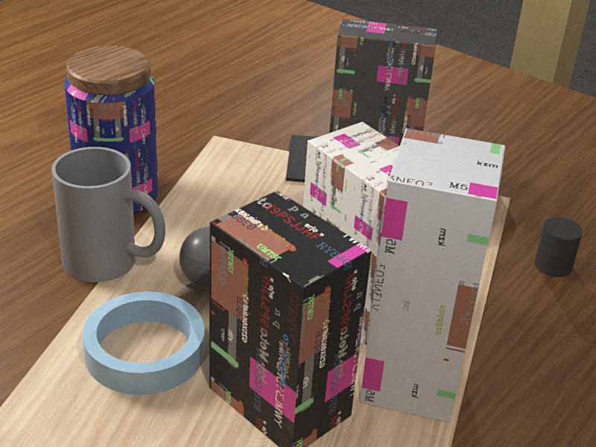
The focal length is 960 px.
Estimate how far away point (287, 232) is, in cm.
66.5
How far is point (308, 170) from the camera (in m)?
0.800
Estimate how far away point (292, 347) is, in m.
0.654
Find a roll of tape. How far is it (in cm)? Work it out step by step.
Position in the image: (147, 372)
Edge pixels: (83, 343), (203, 343)
Size in the image = 203 − 83 = 120 px
Real size ≈ 9.6 cm
Distance from the camera = focal length × real size ÷ size in the image = 960 × 9.6 ÷ 120 = 76.8 cm
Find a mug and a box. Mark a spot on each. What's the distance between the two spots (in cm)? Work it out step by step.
Mug: at (100, 214), depth ≈ 82.4 cm
Box: at (429, 270), depth ≈ 67.2 cm
Gap in the image plane ≈ 26.5 cm
Depth gap = 82.4 − 67.2 = 15.2 cm
Straight-line distance = √(gap in the image plane² + depth gap²) = √(26.5² + 15.2²) = 30.5 cm
